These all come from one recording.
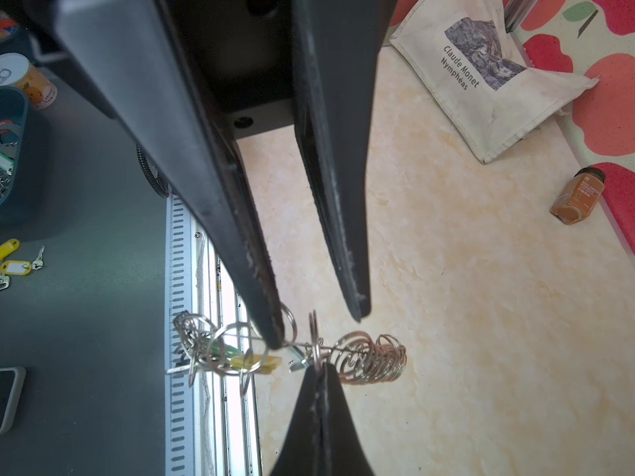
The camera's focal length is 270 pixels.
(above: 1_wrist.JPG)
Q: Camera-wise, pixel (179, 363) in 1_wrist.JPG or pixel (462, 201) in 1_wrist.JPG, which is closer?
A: pixel (179, 363) in 1_wrist.JPG
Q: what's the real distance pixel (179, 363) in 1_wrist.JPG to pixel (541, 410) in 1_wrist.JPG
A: 56.9 cm
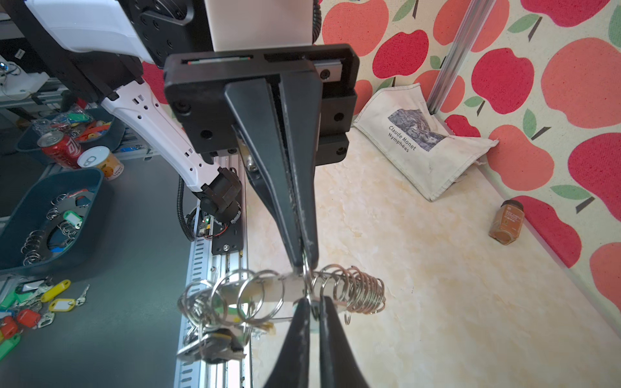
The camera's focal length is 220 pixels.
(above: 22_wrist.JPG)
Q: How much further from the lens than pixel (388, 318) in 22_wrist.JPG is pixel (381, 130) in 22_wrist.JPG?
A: 25.0 cm
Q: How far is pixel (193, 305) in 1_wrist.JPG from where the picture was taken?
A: 45.0 cm
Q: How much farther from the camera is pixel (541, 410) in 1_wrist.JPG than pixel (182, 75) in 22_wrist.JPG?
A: 32.7 cm
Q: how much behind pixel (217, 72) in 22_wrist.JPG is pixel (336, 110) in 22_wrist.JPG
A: 3.7 cm
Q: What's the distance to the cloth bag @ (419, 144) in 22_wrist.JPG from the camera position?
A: 61.5 cm
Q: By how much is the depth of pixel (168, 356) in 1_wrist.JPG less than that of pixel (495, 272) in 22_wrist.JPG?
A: 6.6 cm
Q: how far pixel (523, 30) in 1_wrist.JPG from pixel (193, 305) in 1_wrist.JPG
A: 97.0 cm
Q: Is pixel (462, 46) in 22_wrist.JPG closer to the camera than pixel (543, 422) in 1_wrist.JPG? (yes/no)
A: no
